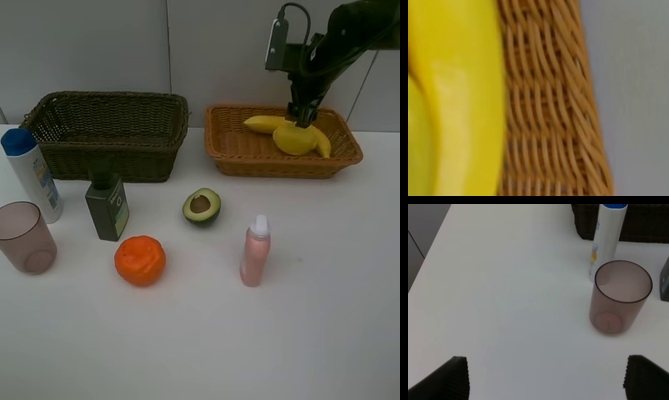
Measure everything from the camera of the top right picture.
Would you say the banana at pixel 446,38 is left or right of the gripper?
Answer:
Left, judging by the image.
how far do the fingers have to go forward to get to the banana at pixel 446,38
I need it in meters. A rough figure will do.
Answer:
Around 0.05 m forward.
